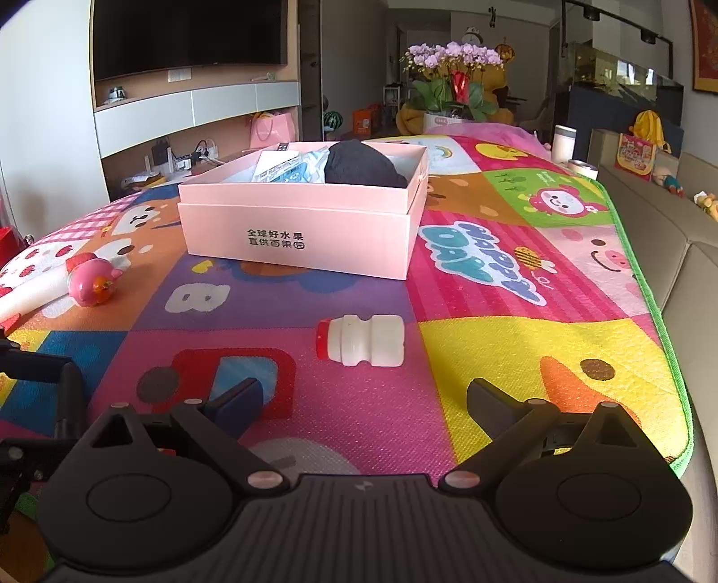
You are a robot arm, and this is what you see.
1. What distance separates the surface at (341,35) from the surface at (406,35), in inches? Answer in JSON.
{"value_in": 91.8}
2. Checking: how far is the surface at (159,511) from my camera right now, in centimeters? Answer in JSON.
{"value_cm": 3.9}
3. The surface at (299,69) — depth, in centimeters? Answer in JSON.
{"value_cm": 200.8}
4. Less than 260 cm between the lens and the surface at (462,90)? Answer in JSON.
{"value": true}
